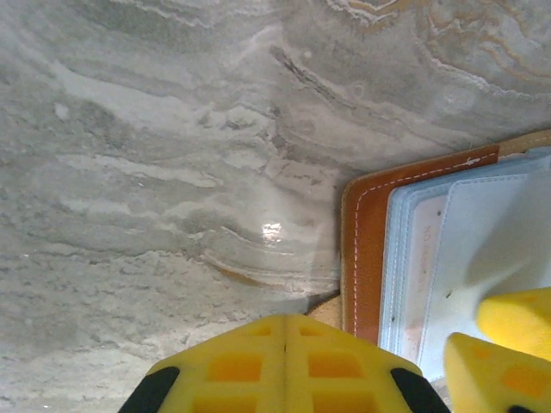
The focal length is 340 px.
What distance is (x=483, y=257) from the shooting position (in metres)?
0.121

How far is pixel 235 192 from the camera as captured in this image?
86mm

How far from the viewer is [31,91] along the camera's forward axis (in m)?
0.062

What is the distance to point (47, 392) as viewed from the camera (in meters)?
0.089

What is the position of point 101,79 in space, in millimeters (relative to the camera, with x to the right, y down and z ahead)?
(-35, -25, 65)

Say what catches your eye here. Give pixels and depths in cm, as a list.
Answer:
- whitish-pink credit card (422,259): 11.0 cm

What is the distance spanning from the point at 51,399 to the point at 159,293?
0.135 feet

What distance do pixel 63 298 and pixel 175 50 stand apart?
63mm

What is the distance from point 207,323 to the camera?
0.325 feet

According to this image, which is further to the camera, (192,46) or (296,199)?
(296,199)

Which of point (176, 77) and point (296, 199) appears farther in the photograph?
point (296, 199)

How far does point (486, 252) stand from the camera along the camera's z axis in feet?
0.396

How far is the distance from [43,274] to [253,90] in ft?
0.209

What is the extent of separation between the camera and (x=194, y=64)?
70 mm

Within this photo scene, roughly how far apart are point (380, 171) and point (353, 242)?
2.2 cm

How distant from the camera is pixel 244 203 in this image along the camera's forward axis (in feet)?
0.288

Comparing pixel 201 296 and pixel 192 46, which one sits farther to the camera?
pixel 201 296

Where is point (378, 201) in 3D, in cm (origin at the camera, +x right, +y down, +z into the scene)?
(2.8, -0.2, 9.7)
